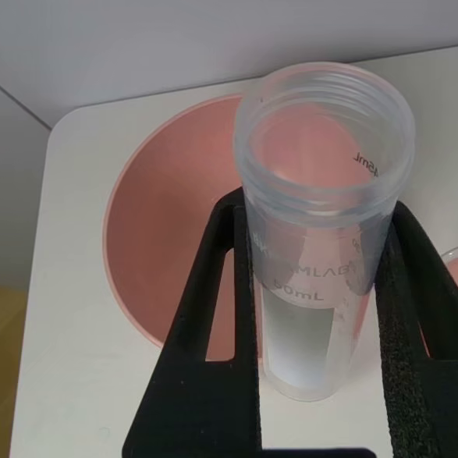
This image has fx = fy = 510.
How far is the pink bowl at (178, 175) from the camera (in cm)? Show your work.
Actual span ≈ 12.8 cm
Opposite edges: (119, 304), (220, 97)
Span in the image = √((220 - 119)² + (304 - 97)²) = 230 px
Distance = focal length · actual span / span in the image = 510 · 12.8 / 230 = 28.4 cm
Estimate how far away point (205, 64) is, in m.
0.361
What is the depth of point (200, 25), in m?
0.323
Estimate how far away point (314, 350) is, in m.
0.133
